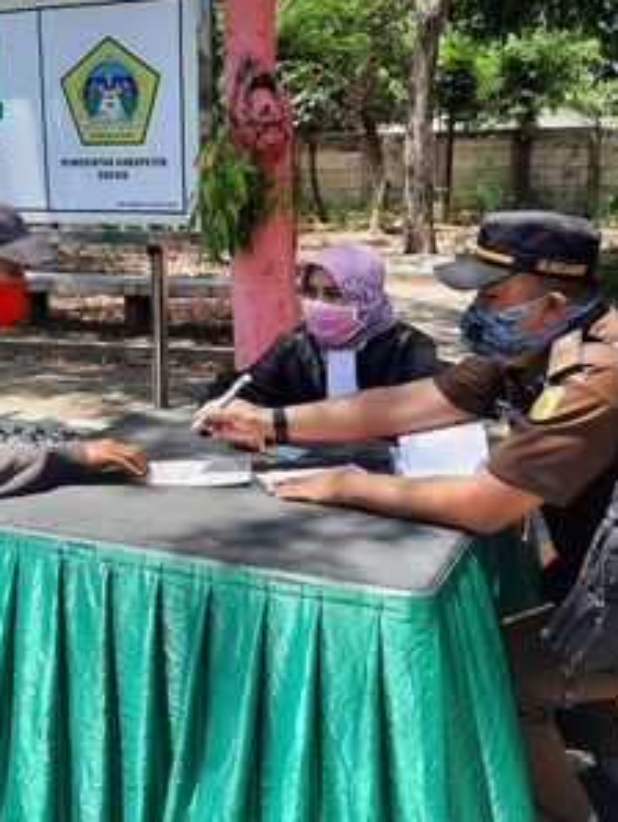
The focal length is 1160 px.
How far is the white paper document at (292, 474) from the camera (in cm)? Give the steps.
Opposite edges: (261, 485), (354, 464)
Actual size ≈ 20.9 cm
Size in pixels = √((354 − 261)² + (485 − 464)²) = 95 px
Depth = focal length × actual size / size in pixels = 1160 × 20.9 / 95 = 255.2 cm
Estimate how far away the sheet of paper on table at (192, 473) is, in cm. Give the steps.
Opposite edges: (148, 471), (252, 471)
Actual size ≈ 23.4 cm
Size in pixels = 252 − 148 = 104 px
Depth = focal length × actual size / size in pixels = 1160 × 23.4 / 104 = 261.0 cm
